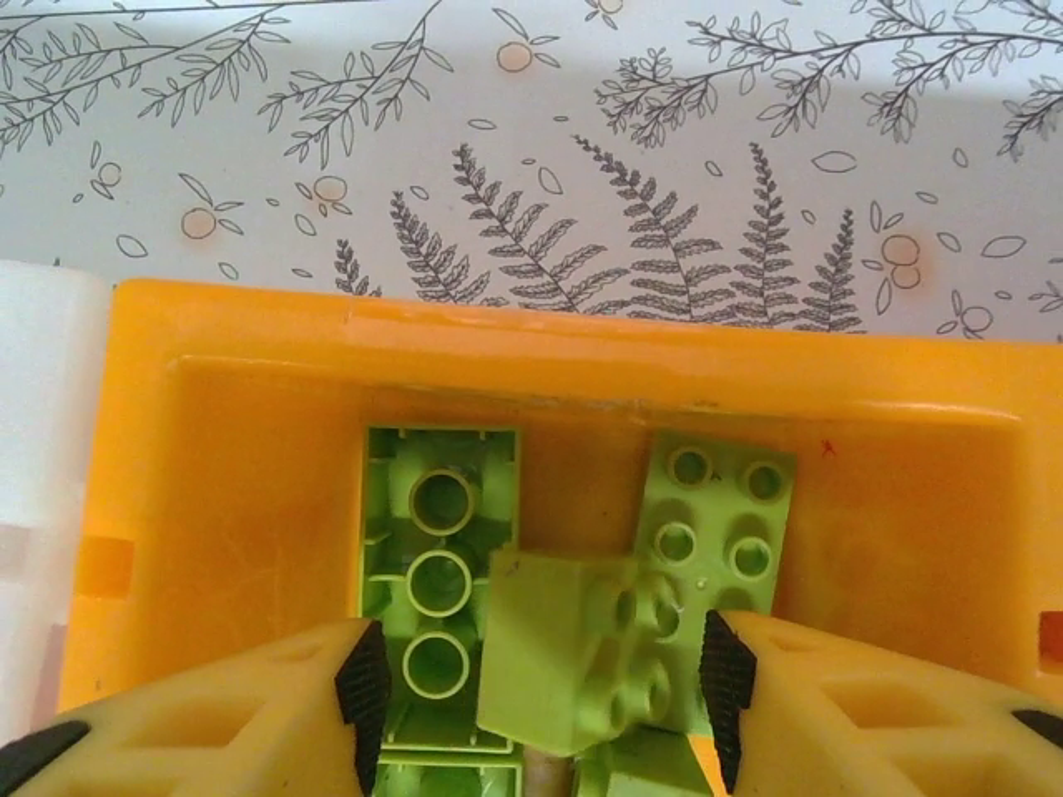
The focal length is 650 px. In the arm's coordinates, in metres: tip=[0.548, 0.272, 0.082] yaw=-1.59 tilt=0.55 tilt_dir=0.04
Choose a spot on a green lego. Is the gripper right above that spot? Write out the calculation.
Green lego: at (440, 485)
Where the gripper would land: (547, 611)
Error right in the picture ≈ -0.021 m
Error up in the picture ≈ 0.023 m
Picture right, in the arm's axes = (cos(yaw), sin(yaw)) = (cos(-1.59), sin(-1.59)) = (-0.019, -1.000)
Picture up, in the arm's axes = (-sin(yaw), cos(yaw)) = (1.000, -0.019)
Move = error right × picture right + error up × picture up = -0.021 × (-0.019, -1.000) + 0.023 × (1.000, -0.019) = (0.023, 0.021) m
Goal = tip + move = (0.548, 0.272) + (0.023, 0.021) = (0.571, 0.293) m
Length of the move = √(0.023² + 0.021²) = 0.031 m
Lined up (within 0.02 m)? 0.031 ≥ 0.02, so no
